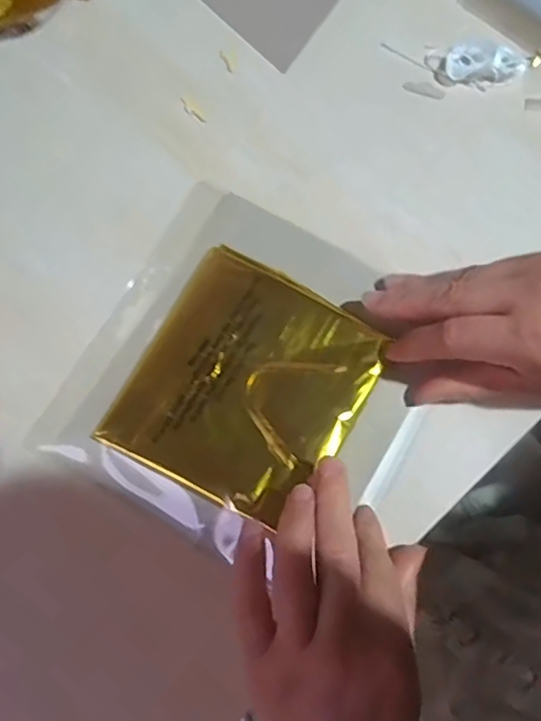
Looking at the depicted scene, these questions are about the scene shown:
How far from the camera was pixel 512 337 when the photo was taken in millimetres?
272

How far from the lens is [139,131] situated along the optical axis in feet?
1.299

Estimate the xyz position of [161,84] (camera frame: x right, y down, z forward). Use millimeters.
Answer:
(-74, -188, 405)

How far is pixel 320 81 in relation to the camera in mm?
406

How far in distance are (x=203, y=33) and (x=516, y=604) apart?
447 mm

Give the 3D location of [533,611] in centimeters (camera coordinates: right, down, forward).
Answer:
(16.9, 16.2, 35.5)

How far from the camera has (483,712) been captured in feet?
0.988

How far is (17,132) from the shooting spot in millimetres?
400

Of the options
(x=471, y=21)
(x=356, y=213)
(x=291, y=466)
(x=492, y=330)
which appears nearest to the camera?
(x=492, y=330)

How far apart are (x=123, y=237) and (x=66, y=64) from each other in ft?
0.459

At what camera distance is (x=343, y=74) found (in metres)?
0.408

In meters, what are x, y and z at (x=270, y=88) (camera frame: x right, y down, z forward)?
(0.001, -0.186, 0.404)

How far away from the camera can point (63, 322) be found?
355 mm

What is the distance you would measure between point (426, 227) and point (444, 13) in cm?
16.7

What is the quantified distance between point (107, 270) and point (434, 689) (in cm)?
33.9

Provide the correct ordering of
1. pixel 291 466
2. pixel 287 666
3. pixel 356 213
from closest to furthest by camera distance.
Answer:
pixel 287 666, pixel 291 466, pixel 356 213

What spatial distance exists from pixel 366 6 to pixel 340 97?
0.077 m

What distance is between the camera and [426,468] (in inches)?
12.58

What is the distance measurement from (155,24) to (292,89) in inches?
4.35

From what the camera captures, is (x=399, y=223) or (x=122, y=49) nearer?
(x=399, y=223)

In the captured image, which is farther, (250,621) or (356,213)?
(356,213)

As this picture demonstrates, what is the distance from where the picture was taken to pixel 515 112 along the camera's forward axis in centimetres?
39.3

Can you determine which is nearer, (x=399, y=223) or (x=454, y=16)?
(x=399, y=223)
